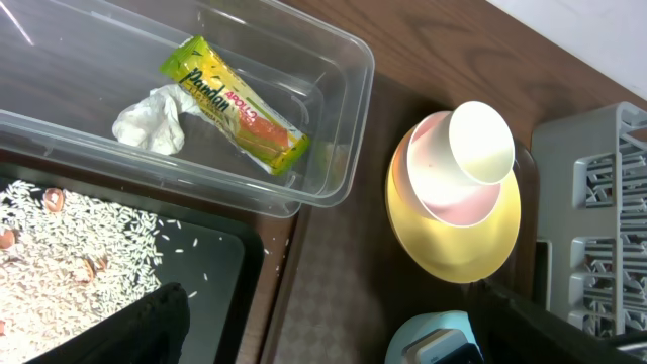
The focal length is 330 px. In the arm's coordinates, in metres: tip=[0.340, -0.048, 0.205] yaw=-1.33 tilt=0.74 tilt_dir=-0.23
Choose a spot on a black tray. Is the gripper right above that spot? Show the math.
Black tray: at (217, 264)
Where the gripper would land: (232, 263)
Offset right in the picture ≈ -0.013 m
Offset up in the picture ≈ -0.001 m
Picture right, in the arm's axes = (cos(yaw), sin(yaw)) = (cos(-1.33), sin(-1.33)) = (0.238, -0.971)
Picture up, in the arm's axes = (-sin(yaw), cos(yaw)) = (0.971, 0.238)
Move = offset right × picture right + offset up × picture up = -0.013 × (0.238, -0.971) + (-0.001) × (0.971, 0.238) = (-0.004, 0.012) m
Target = tip + move = (0.340, -0.048) + (-0.004, 0.012) = (0.336, -0.036) m
Distance to move = √((-0.004)² + 0.012²) = 0.013 m
Lined up (within 0.02 m)? 0.013 < 0.02, so yes
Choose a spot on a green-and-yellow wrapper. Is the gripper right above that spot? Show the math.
Green-and-yellow wrapper: at (235, 104)
Where the gripper would land: (232, 263)
Offset right in the picture ≈ -0.009 m
Offset up in the picture ≈ 0.137 m
Picture right, in the arm's axes = (cos(yaw), sin(yaw)) = (cos(-1.33), sin(-1.33)) = (0.238, -0.971)
Picture up, in the arm's axes = (-sin(yaw), cos(yaw)) = (0.971, 0.238)
Move = offset right × picture right + offset up × picture up = -0.009 × (0.238, -0.971) + 0.137 × (0.971, 0.238) = (0.131, 0.041) m
Target = tip + move = (0.340, -0.048) + (0.131, 0.041) = (0.471, -0.007) m
Distance to move = √(0.131² + 0.041²) = 0.137 m
Lined up (within 0.02 m)? 0.137 ≥ 0.02, so no
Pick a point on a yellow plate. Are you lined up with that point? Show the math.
Yellow plate: at (455, 254)
Where the gripper would land: (232, 263)
Offset right in the picture ≈ 0.243 m
Offset up in the picture ≈ 0.006 m
Picture right, in the arm's axes = (cos(yaw), sin(yaw)) = (cos(-1.33), sin(-1.33)) = (0.238, -0.971)
Picture up, in the arm's axes = (-sin(yaw), cos(yaw)) = (0.971, 0.238)
Move = offset right × picture right + offset up × picture up = 0.243 × (0.238, -0.971) + 0.006 × (0.971, 0.238) = (0.064, -0.235) m
Target = tip + move = (0.340, -0.048) + (0.064, -0.235) = (0.404, -0.283) m
Distance to move = √(0.064² + (-0.235)²) = 0.244 m
Lined up (within 0.02 m)? 0.244 ≥ 0.02, so no
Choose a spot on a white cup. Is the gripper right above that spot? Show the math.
White cup: at (480, 143)
Where the gripper would land: (232, 263)
Offset right in the picture ≈ 0.207 m
Offset up in the picture ≈ 0.110 m
Picture right, in the arm's axes = (cos(yaw), sin(yaw)) = (cos(-1.33), sin(-1.33)) = (0.238, -0.971)
Picture up, in the arm's axes = (-sin(yaw), cos(yaw)) = (0.971, 0.238)
Move = offset right × picture right + offset up × picture up = 0.207 × (0.238, -0.971) + 0.110 × (0.971, 0.238) = (0.156, -0.175) m
Target = tip + move = (0.340, -0.048) + (0.156, -0.175) = (0.496, -0.223) m
Distance to move = √(0.156² + (-0.175)²) = 0.234 m
Lined up (within 0.02 m)? 0.234 ≥ 0.02, so no
